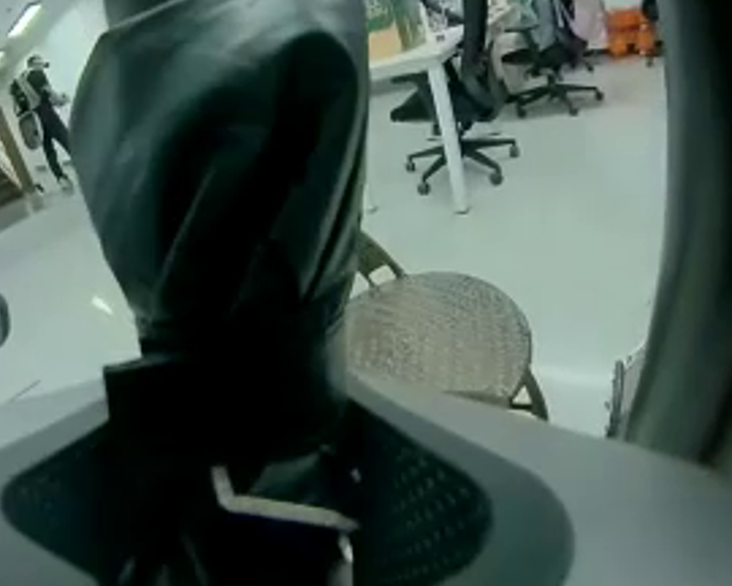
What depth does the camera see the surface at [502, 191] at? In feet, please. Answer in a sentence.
Relative to the camera, the surface at [502, 191] sits at a depth of 6.7 feet.
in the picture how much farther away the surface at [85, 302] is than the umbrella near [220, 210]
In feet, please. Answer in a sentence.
The depth offset of the surface at [85, 302] relative to the umbrella near [220, 210] is 6.5 feet.
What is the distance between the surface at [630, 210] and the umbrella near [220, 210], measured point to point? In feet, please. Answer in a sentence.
In the real scene, the surface at [630, 210] and the umbrella near [220, 210] are separated by 6.4 feet, point to point.
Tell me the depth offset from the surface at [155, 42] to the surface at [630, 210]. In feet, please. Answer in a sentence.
The additional distance from the camera to the surface at [630, 210], beyond the surface at [155, 42], is 5.2 feet.
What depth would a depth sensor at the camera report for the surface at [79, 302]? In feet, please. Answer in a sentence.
The z-distance from the camera to the surface at [79, 302] is 6.7 feet.
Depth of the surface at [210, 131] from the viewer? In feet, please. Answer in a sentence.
The surface at [210, 131] appears at a camera distance of 0.2 feet.
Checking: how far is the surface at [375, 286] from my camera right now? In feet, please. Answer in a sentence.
The depth of the surface at [375, 286] is 3.2 feet.
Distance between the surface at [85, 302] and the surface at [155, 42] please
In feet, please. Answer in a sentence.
The real-world distance between the surface at [85, 302] and the surface at [155, 42] is approximately 8.3 feet.
